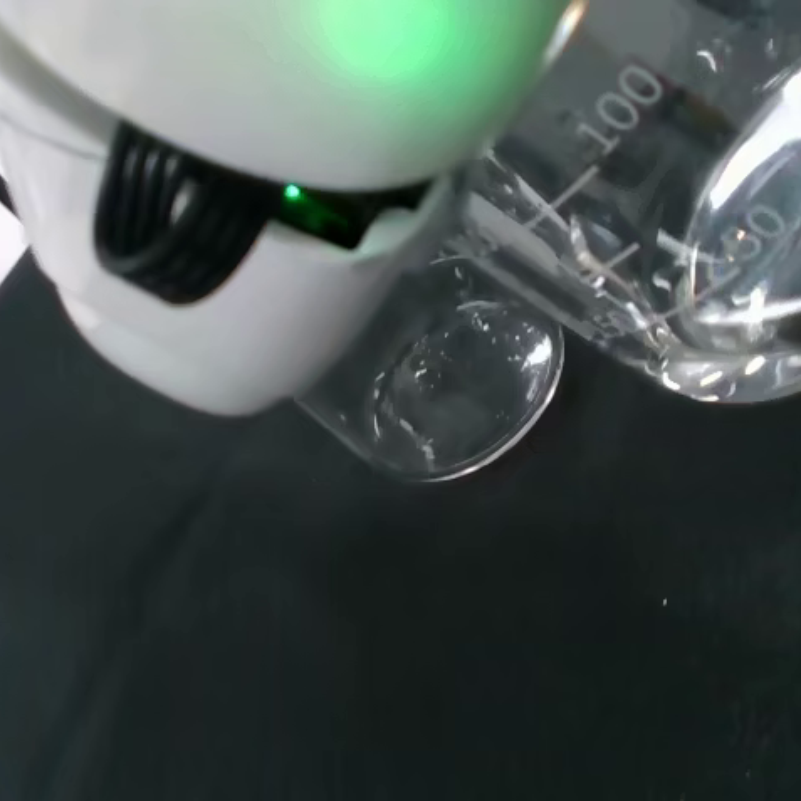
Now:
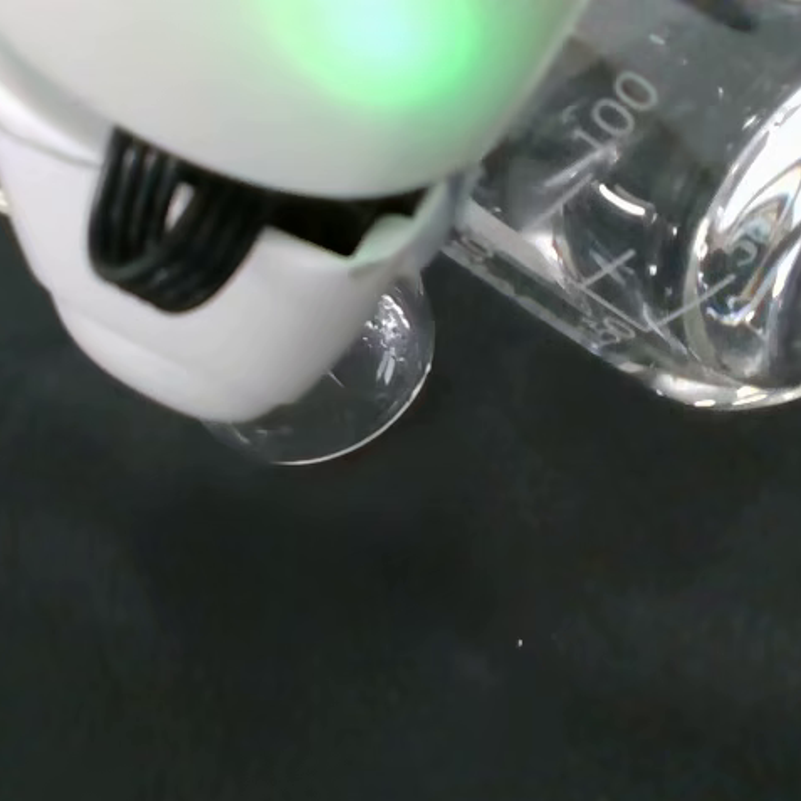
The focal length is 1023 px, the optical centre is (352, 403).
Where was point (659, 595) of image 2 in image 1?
[790, 535]
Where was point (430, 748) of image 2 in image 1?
[580, 714]
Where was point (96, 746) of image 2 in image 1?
[292, 754]
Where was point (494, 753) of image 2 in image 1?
[641, 710]
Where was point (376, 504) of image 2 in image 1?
[517, 502]
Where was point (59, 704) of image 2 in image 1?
[261, 722]
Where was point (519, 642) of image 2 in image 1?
[657, 603]
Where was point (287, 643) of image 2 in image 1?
[446, 639]
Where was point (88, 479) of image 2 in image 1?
[276, 528]
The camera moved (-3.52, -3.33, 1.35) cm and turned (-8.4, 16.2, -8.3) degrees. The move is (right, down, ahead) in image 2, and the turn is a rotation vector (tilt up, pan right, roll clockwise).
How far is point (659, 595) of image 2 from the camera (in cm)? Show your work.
Same point in image 1: (790, 535)
Lens distortion: small
Corrected for the turn = (790, 535) rotated by (8.4, -16.2, 8.3) degrees = (464, 417)
Shift in x = 464 - 659 = -195 px
Pixels from centre = 464 - 352 = 112 px
Depth = (focal length · move right - pixels from centre · move ahead) / shift = (1023 · (-3.52) - 112 · 1.35) / (-195) = (-3600.96 - 151.2) / (-195) = -3752.16 / (-195) = 19.2 cm
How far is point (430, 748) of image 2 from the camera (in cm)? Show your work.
Same point in image 1: (580, 714)
Lens distortion: small
Corrected for the turn = (580, 714) rotated by (8.4, -16.2, 8.3) degrees = (251, 559)
Shift in y = 559 - 748 = -189 px
Pixels from centre = 559 - 403 = 156 px
Depth = (focal length · move down - pixels from centre · move ahead) / shift = (1023 · (-3.33) - 156 · 1.35) / (-189) = (-3406.59 - 210.6) / (-189) = -3617.19 / (-189) = 19.1 cm
